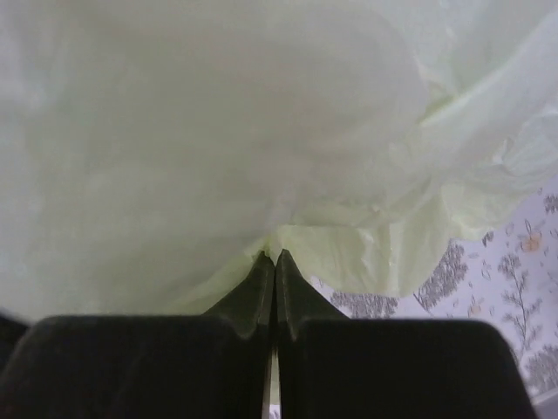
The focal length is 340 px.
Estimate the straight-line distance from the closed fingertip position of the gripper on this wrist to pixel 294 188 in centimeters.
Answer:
6.8

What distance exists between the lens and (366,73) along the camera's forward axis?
193mm

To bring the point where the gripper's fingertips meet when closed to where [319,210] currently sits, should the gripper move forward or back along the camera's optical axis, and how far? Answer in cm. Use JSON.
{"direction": "forward", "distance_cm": 5.3}

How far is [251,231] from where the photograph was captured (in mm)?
206

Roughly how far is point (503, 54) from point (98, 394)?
0.245 meters

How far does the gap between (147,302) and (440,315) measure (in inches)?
8.76

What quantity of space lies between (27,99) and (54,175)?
0.042 meters

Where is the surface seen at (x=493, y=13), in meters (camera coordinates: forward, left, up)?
(0.191, -0.121, 0.112)

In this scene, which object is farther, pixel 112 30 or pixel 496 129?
pixel 496 129

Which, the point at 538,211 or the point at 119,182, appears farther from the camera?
the point at 538,211

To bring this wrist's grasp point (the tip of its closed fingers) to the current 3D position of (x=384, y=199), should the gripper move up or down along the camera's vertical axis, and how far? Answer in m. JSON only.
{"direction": "up", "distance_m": 0.027}

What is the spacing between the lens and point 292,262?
0.414 feet

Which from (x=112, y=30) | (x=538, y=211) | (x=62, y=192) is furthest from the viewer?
(x=538, y=211)

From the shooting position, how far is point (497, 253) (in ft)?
0.847

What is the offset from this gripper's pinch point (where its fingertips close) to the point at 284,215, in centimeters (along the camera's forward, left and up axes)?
(5.7, -0.5, 1.8)

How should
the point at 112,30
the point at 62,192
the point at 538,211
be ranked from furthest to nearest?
the point at 538,211, the point at 62,192, the point at 112,30

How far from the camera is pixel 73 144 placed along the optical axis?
0.191 m

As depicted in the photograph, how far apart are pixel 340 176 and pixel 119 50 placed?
13.9 cm

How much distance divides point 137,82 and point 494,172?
0.218m

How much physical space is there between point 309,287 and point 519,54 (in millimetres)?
197

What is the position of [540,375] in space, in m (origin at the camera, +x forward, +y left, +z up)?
(0.300, -0.231, -0.144)

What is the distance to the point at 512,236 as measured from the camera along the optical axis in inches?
10.00

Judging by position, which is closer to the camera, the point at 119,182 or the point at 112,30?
the point at 112,30

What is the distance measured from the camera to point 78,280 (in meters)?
0.206

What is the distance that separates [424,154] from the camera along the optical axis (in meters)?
0.199

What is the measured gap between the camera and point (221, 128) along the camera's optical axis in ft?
0.648

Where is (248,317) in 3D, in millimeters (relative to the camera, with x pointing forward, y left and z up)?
(77, 7, -23)
